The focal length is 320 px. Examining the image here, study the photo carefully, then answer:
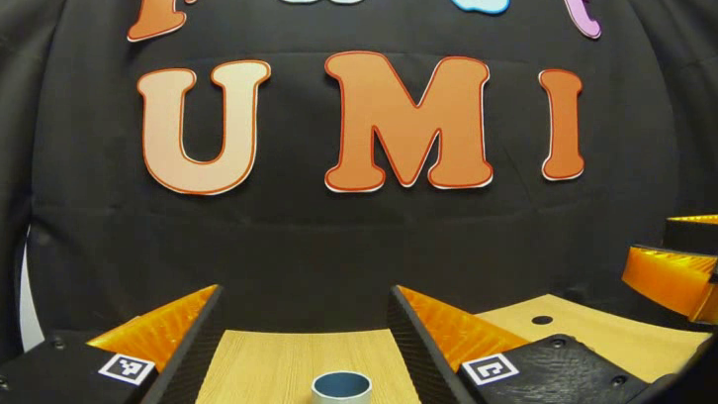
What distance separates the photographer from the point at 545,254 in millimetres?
682

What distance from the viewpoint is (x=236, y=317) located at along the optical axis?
67.8cm

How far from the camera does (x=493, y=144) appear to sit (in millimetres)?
674

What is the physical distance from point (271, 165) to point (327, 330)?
46.2 cm

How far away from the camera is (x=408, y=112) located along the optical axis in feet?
2.137

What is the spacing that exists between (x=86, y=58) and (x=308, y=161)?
0.703m

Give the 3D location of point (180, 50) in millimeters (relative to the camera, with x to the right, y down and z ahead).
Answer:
(-412, -392, 571)

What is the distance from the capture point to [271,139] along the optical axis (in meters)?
0.633

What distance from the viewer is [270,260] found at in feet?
2.199

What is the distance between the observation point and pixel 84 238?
0.590m

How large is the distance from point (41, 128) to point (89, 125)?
213 millimetres

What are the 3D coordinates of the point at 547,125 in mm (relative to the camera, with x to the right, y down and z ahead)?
(469, -184, 656)

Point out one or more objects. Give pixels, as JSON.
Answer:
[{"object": "pale cup", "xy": [341, 393]}]

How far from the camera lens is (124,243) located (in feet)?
2.011

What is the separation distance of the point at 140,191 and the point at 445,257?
73.5cm
